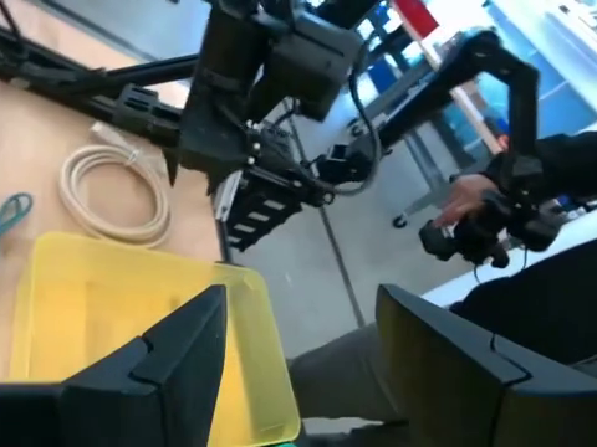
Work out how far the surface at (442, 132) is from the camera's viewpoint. 394.8 cm.
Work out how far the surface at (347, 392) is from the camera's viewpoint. 102.5 cm.
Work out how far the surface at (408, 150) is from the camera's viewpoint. 415.9 cm.
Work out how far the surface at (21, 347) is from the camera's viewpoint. 30.7 cm.
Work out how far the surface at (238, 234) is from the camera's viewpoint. 81.1 cm.
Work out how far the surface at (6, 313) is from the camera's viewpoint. 31.4 cm.
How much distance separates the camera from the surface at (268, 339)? 45.6 cm.
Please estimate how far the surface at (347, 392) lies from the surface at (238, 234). 52.2 cm.
